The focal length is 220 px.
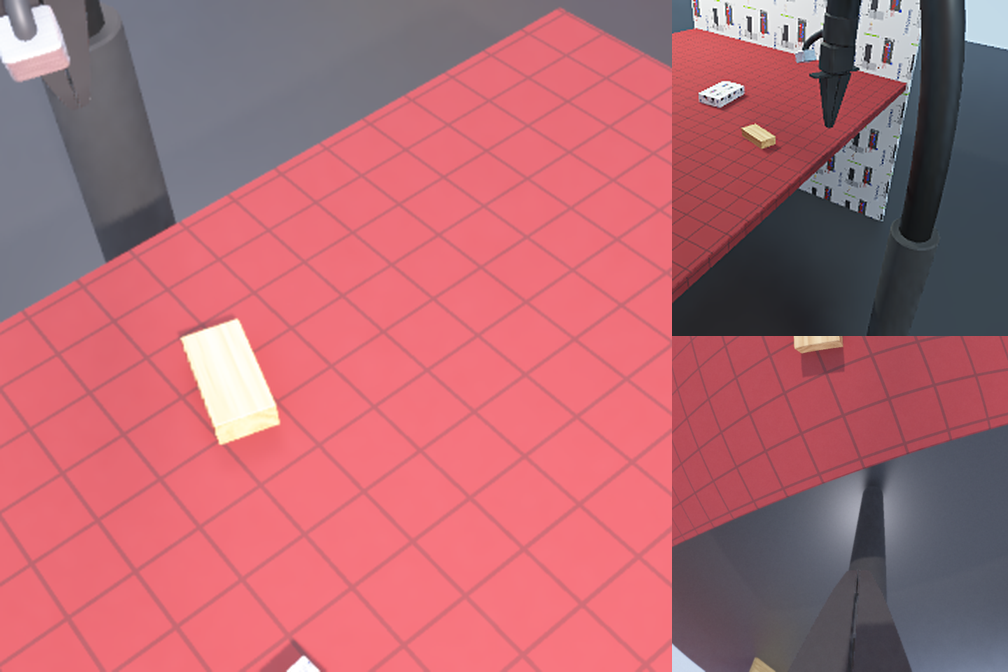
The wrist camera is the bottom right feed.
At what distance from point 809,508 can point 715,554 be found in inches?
30.95

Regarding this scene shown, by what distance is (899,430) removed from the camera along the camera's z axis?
0.20 m

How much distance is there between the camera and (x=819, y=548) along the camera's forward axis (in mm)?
1105

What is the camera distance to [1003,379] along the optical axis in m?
0.15

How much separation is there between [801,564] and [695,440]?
3.340ft

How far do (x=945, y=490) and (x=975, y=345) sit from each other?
0.80m

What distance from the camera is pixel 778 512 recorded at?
1057 millimetres

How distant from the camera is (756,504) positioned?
0.26m

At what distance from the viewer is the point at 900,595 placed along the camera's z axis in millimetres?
1164

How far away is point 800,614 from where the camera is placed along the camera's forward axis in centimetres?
137.6

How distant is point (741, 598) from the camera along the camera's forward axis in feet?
4.69

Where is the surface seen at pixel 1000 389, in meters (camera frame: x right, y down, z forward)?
(0.159, -0.119, 0.161)

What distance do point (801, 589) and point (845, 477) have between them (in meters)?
0.75

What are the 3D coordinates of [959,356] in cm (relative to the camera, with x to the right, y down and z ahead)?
(11.1, -14.5, 15.7)

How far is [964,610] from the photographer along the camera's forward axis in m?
1.16

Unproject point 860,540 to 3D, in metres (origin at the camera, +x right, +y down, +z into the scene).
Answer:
(0.053, 0.094, 0.568)

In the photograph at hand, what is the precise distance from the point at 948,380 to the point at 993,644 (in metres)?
2.16
